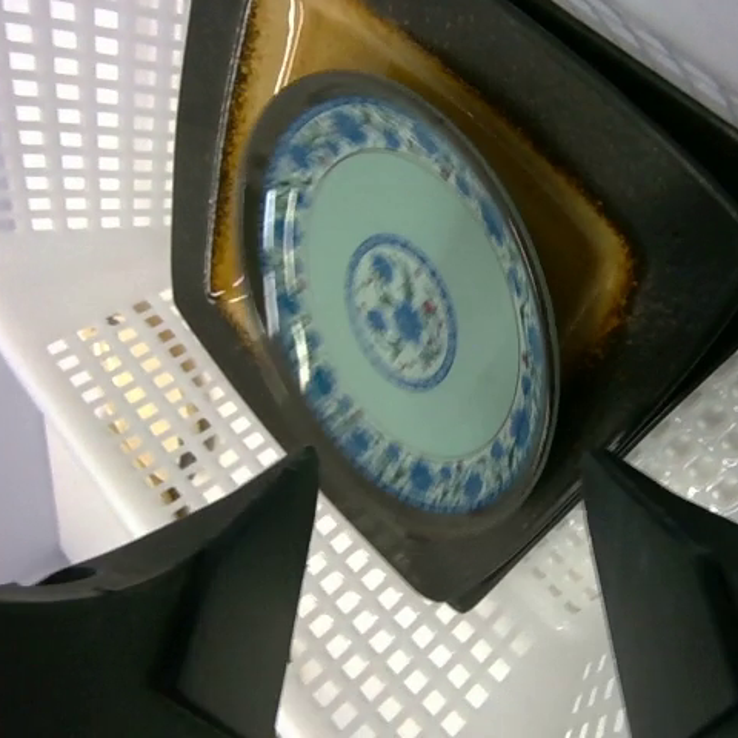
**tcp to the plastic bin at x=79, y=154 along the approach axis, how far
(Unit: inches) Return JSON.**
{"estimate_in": 6.3}

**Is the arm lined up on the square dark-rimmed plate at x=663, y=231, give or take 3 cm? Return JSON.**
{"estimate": false}

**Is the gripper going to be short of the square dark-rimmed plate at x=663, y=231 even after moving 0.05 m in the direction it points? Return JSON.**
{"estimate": false}

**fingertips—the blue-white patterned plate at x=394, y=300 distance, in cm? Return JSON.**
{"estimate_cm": 7.2}

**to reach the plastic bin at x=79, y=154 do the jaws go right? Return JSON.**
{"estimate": false}

